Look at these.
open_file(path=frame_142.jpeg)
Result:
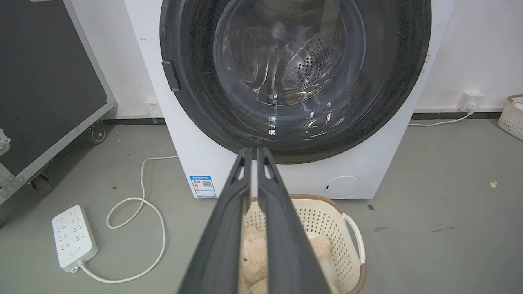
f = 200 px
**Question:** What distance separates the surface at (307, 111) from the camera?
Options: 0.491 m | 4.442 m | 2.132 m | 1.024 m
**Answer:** 0.491 m

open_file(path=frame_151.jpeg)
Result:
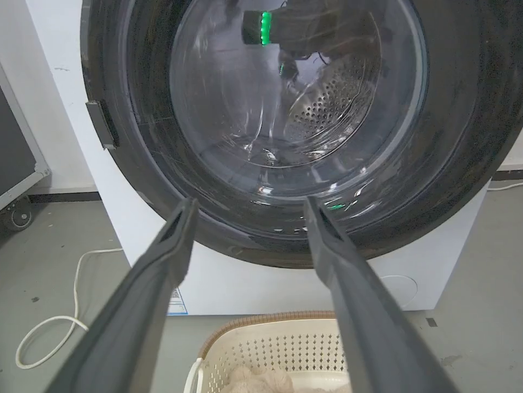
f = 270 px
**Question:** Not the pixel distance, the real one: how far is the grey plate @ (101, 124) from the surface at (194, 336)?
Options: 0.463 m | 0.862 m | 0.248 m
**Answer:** 0.463 m

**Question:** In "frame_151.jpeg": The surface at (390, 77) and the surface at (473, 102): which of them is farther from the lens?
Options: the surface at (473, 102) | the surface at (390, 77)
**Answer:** the surface at (390, 77)

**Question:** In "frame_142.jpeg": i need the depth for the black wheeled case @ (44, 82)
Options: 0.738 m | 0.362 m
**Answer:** 0.738 m

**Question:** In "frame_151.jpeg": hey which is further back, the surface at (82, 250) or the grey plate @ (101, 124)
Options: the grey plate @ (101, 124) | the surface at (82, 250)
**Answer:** the surface at (82, 250)

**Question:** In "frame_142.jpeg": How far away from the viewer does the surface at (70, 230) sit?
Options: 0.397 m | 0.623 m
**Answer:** 0.623 m

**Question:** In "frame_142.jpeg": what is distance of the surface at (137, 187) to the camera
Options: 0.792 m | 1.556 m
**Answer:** 0.792 m

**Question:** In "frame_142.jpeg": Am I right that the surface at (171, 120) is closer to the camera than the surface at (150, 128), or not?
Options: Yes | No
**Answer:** Yes

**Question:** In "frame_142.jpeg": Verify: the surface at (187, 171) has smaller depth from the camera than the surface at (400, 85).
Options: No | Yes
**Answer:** No

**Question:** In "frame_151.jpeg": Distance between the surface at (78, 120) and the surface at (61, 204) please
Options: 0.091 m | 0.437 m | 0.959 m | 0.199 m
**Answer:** 0.959 m

